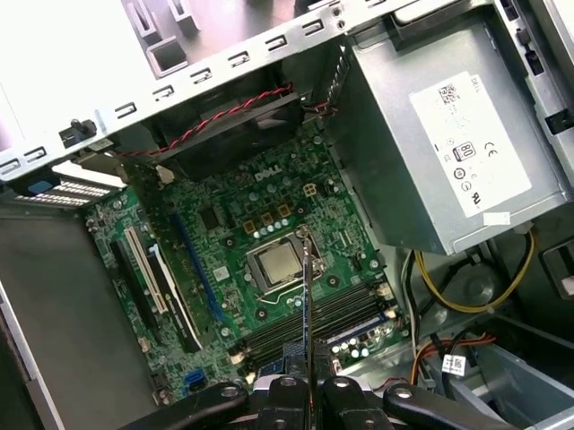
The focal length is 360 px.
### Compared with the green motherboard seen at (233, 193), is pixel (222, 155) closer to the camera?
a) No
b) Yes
b

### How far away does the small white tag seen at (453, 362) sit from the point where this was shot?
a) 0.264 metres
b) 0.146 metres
a

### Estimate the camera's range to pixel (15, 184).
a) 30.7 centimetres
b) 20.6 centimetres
b

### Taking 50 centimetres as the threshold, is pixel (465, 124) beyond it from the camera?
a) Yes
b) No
b

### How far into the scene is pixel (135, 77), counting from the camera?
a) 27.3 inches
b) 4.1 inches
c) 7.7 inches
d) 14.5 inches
d

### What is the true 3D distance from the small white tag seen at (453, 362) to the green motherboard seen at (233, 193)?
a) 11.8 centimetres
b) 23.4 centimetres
b

